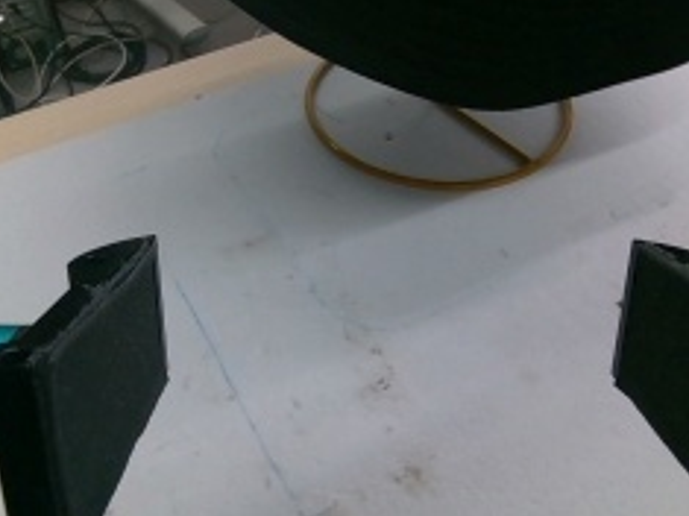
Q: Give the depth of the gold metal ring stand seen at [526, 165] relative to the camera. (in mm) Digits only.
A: 349
